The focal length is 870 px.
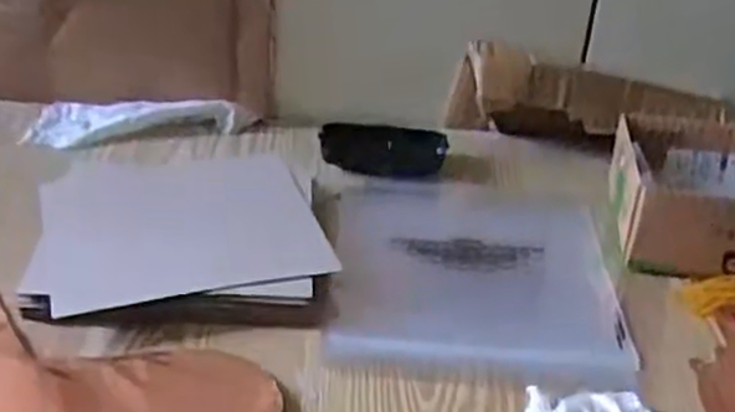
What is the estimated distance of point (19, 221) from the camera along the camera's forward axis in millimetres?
670

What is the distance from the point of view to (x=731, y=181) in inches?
28.62

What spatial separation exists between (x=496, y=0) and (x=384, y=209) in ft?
0.781

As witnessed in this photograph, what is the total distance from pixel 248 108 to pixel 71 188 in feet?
0.667

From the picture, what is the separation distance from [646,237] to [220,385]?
1.091ft

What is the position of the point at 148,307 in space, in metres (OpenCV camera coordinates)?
(-0.150, 0.069, 0.592)

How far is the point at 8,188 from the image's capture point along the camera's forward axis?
0.712 meters

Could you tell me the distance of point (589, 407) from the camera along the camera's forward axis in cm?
51.9

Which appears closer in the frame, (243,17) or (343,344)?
(343,344)

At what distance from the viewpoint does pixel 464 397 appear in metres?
0.538

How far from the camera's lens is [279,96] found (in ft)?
2.725

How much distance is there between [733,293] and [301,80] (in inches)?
16.35

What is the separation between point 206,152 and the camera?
0.789m

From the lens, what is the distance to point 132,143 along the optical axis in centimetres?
78.9

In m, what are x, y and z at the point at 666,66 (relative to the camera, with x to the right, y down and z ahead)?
(0.260, -0.122, 0.775)

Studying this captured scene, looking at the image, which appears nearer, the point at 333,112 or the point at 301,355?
the point at 301,355

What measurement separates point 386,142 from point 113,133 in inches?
9.83

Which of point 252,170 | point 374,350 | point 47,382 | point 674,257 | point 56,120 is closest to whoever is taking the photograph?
point 47,382

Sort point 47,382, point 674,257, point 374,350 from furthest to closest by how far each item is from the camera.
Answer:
1. point 674,257
2. point 374,350
3. point 47,382

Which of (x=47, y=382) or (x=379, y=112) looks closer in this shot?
(x=47, y=382)

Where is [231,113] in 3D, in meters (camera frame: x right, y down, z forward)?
(-0.130, -0.088, 0.828)

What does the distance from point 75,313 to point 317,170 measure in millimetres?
255

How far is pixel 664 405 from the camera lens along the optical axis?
21.47 inches
